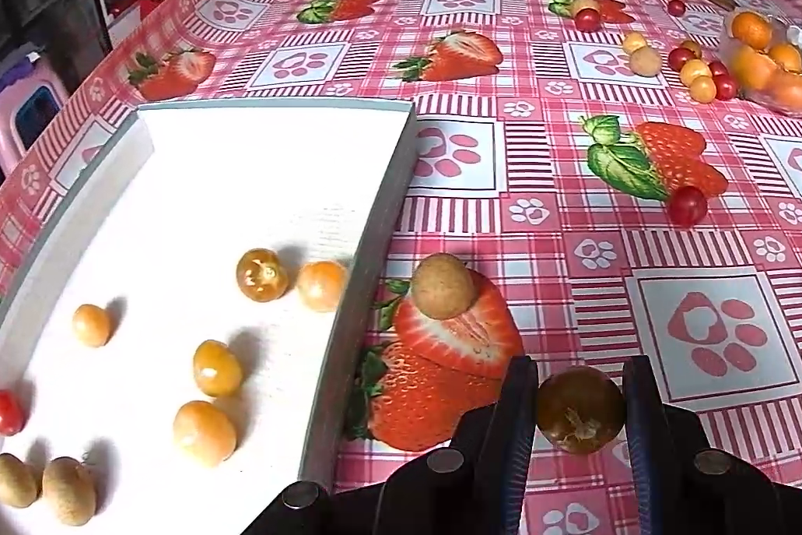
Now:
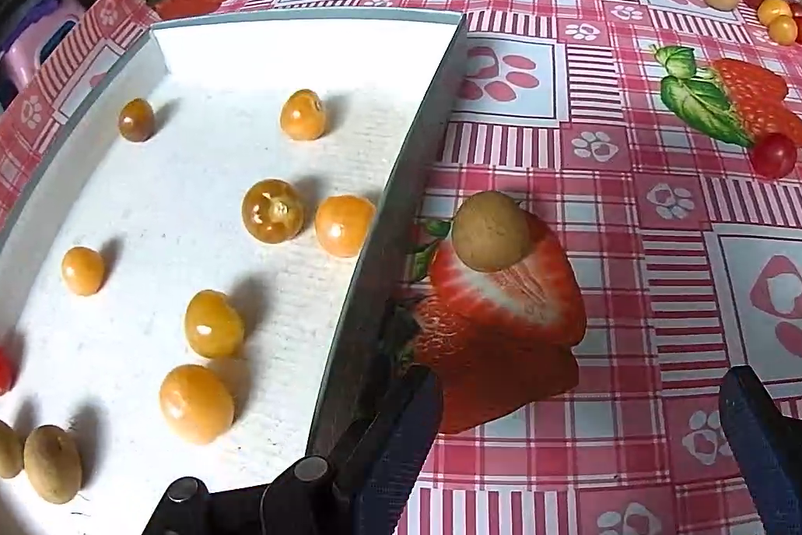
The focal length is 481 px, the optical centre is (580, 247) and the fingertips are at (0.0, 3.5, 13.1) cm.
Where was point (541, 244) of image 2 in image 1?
[485, 296]
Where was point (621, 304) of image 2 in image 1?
[554, 342]
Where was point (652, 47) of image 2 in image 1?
[580, 118]
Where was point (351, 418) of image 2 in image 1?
[335, 444]
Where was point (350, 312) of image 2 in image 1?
[331, 357]
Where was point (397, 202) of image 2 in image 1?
[365, 267]
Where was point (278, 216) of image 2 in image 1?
[267, 279]
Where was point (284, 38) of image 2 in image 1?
[257, 125]
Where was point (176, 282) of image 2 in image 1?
[179, 334]
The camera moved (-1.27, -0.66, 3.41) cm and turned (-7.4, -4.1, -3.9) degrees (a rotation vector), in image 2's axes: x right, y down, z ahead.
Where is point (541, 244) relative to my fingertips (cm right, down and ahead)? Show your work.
Match in image 1: (485, 296)
Lens distortion: too large to triangulate
Estimated depth ≈ 17.4 cm
Right of the camera = (x − centre x) × depth / focal length = (541 − 580) × 17.4 / 481 = -1.4 cm
Down from the camera = (y − centre y) × depth / focal length = (244 − 247) × 17.4 / 481 = -0.1 cm
From the fingertips = (right, down, depth) − fingertips = (-1.4, -0.1, 17.4) − (0.0, 3.5, 13.1) = (-1.4, -3.6, 4.3) cm
Would closing now pinch that exact spot? no
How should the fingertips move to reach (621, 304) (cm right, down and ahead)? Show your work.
Match in image 1: (554, 342)
Lens distortion: small
Without the rotation = (554, 342) rotated by (7.4, 4.1, 3.9) degrees = (584, 278)
Shift in x = 584 − 621 = -37 px
Pixels from centre = 584 − 580 = 4 px
Depth = (focal length × move right − pixels from centre × move ahead) / shift = (481 × (-1.27) − 4 × 3.41) / (-37) = (-610.87 − 13.64) / (-37) = -624.51 / (-37) = 16.9 cm
Right of the camera = (x − centre x) × depth / focal length = (621 − 580) × 16.9 / 481 = 1.4 cm
Down from the camera = (y − centre y) × depth / focal length = (304 − 247) × 16.9 / 481 = 2.0 cm
From the fingertips = (right, down, depth) − fingertips = (1.4, 2.0, 16.9) − (0.0, 3.5, 13.1) = (1.4, -1.5, 3.8) cm
Would closing now pinch that exact spot? no
